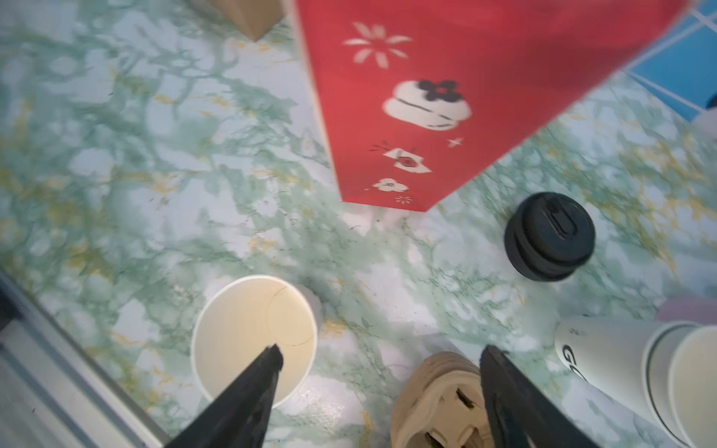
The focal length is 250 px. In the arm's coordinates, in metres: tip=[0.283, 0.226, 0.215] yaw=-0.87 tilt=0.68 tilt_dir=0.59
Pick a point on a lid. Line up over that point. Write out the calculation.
Lid: pixel (558, 227)
Where the gripper would land: (360, 302)
Offset right in the image ≈ 0.214 m
Offset up in the image ≈ 0.076 m
Image right, in the arm's axes = (cos(yaw), sin(yaw)) = (cos(-0.87), sin(-0.87)) = (0.645, -0.764)
Image up, in the arm's axes = (-sin(yaw), cos(yaw)) = (0.764, 0.645)
Move = offset right · image right + offset up · image up = 0.214 · (0.645, -0.764) + 0.076 · (0.764, 0.645) = (0.196, -0.114) m
Target = tip + move = (0.283, 0.226) + (0.196, -0.114) = (0.479, 0.112) m
Length of the move = √(0.196² + (-0.114)²) = 0.227 m
Lined up before moving (within 0.02 m)? 0.227 ≥ 0.02, so no
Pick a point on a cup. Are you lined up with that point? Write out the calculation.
Cup: pixel (670, 386)
Where the gripper would land: (360, 302)
Offset right in the image ≈ 0.218 m
Offset up in the image ≈ -0.046 m
Image right, in the arm's axes = (cos(yaw), sin(yaw)) = (cos(-0.87), sin(-0.87)) = (0.645, -0.764)
Image up, in the arm's axes = (-sin(yaw), cos(yaw)) = (0.764, 0.645)
Move = offset right · image right + offset up · image up = 0.218 · (0.645, -0.764) + (-0.046) · (0.764, 0.645) = (0.105, -0.196) m
Target = tip + move = (0.283, 0.226) + (0.105, -0.196) = (0.388, 0.030) m
Length of the move = √(0.105² + (-0.196)²) = 0.222 m
Lined up (within 0.02 m)? 0.222 ≥ 0.02, so no
